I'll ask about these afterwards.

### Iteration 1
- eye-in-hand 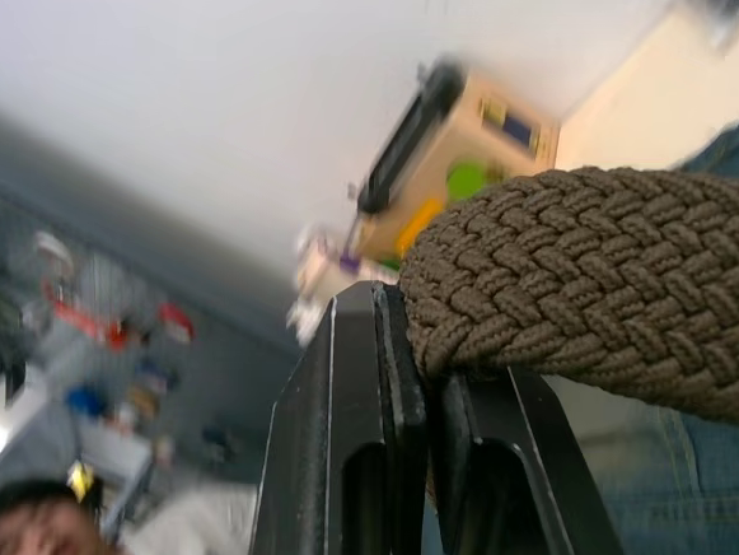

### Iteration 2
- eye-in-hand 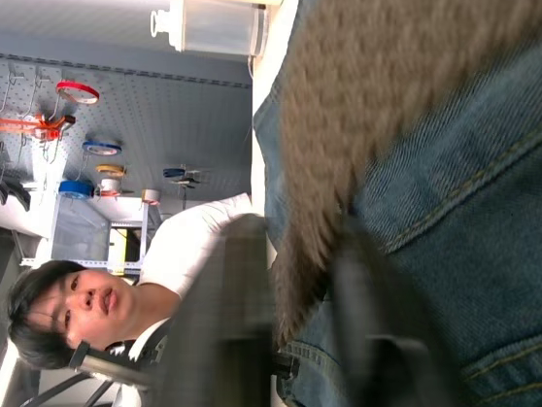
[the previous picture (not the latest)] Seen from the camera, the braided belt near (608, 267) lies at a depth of 65 mm.
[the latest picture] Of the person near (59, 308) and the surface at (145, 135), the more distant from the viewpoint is the surface at (145, 135).
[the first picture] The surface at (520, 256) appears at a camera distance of 67 mm.
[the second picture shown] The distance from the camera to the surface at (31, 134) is 1024 mm.
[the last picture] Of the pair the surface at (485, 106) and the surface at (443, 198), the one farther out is the surface at (443, 198).
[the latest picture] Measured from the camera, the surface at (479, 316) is 125 mm away.
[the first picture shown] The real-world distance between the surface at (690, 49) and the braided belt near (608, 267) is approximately 537 mm.
